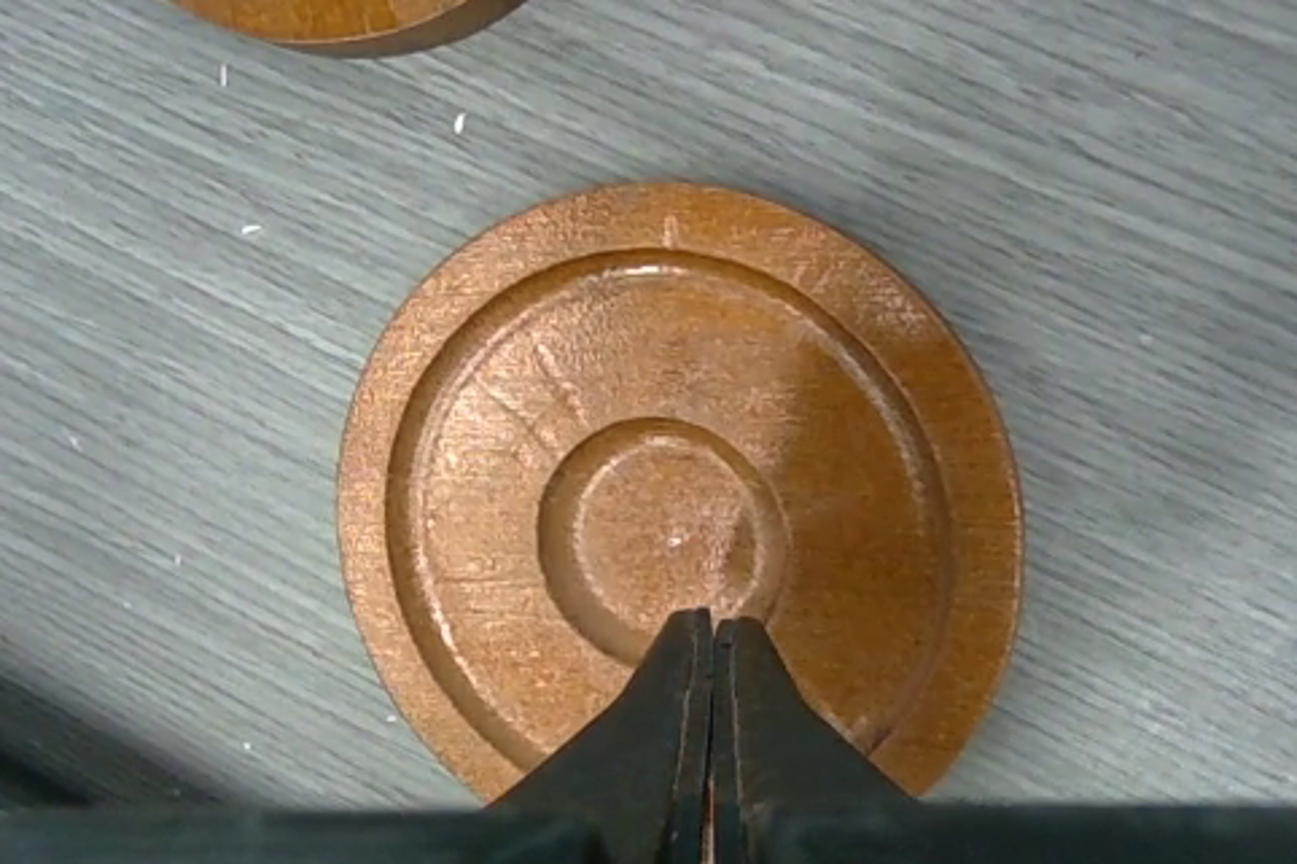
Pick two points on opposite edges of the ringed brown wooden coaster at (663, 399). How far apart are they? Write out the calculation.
True size: about 10.6 cm
Edges: (339, 496), (1014, 483)
Size in the image = sqrt((1014 - 339)^2 + (496 - 483)^2) = 675 px
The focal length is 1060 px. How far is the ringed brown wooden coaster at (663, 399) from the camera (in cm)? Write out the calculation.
Distance = focal length * true size / size in the image = 1060 * 10.6 / 675 = 16.6 cm
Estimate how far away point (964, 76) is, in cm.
14.7
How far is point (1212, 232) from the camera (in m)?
0.144
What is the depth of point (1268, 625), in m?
0.154
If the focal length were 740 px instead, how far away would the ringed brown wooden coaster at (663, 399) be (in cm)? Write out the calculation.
Distance = focal length * true size / size in the image = 740 * 10.6 / 675 = 11.6 cm
